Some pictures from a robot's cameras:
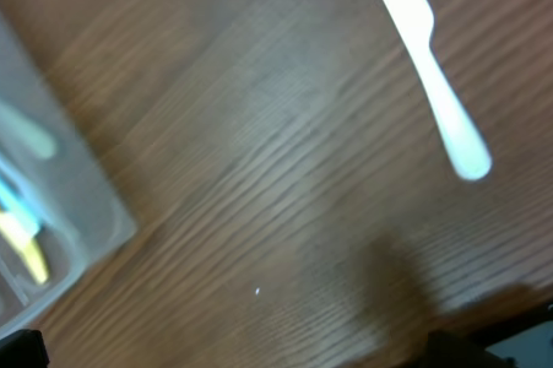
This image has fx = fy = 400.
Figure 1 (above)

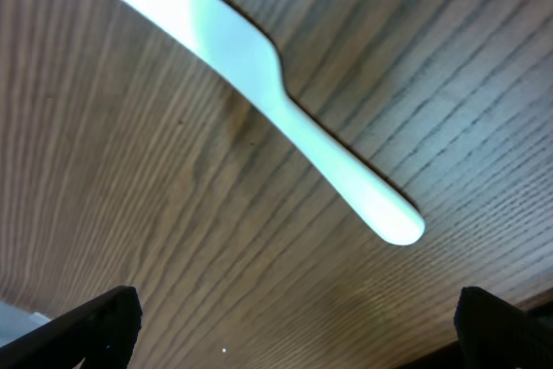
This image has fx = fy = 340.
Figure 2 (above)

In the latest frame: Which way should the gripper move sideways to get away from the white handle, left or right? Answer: left
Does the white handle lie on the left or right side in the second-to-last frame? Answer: right
